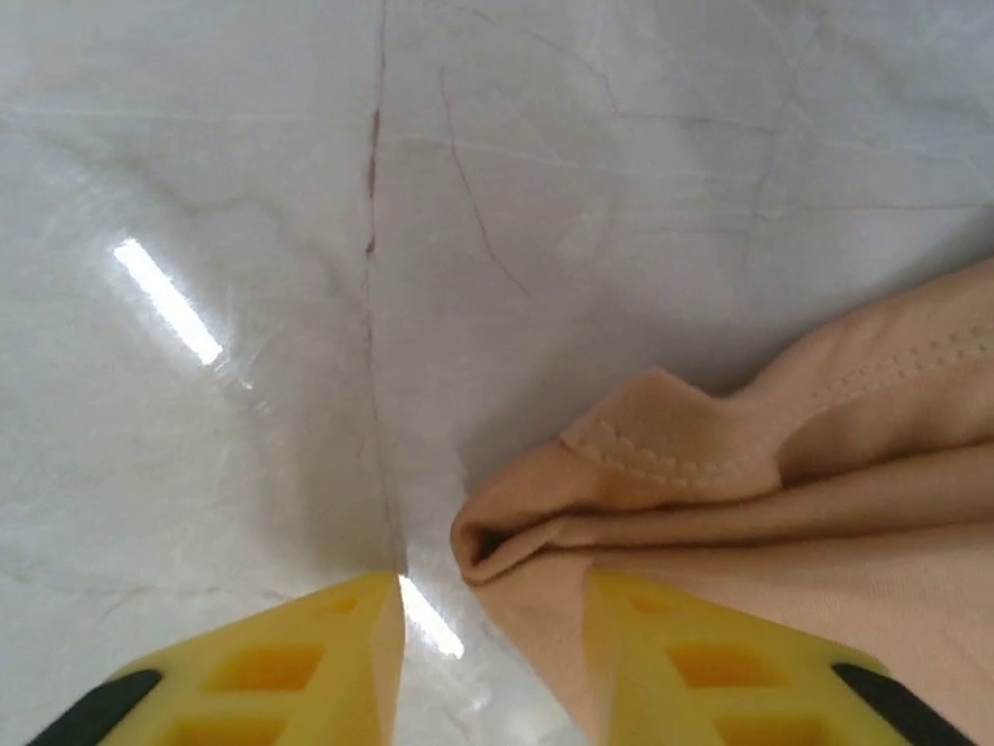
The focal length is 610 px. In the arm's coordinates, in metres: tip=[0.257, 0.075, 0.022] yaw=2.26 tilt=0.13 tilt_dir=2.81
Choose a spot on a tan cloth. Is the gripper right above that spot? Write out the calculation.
Tan cloth: at (816, 501)
Going straight down, the gripper lands at: (492, 603)
Gap right in the image ≈ 0.048 m
Gap up in the image ≈ 0.016 m
Image right, in the arm's axes = (cos(yaw), sin(yaw)) = (cos(2.26), sin(2.26)) = (-0.636, 0.772)
Image up, in the arm's axes = (-sin(yaw), cos(yaw)) = (-0.772, -0.636)
Move = gap right * image right + gap up * image up = 0.048 * (-0.636, 0.772) + 0.016 * (-0.772, -0.636) = (-0.043, 0.027) m
New position = tip + move = (0.257, 0.075) + (-0.043, 0.027) = (0.214, 0.102) m
Distance to move = sqrt((-0.043)^2 + 0.027^2) = 0.051 m
Lined up (within 0.02 m)? 0.051 >= 0.02, so no
